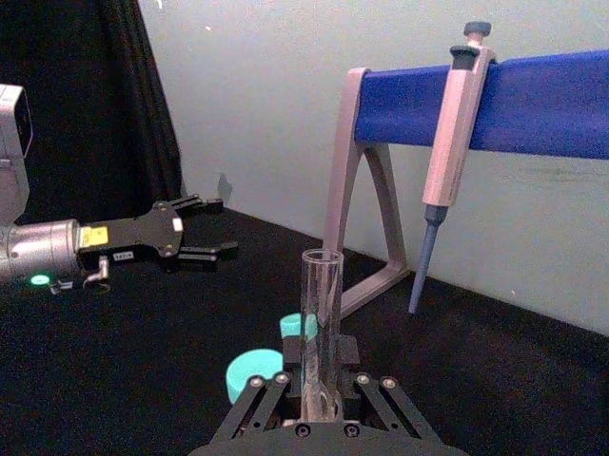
Locate the table with one point. -> (205, 233)
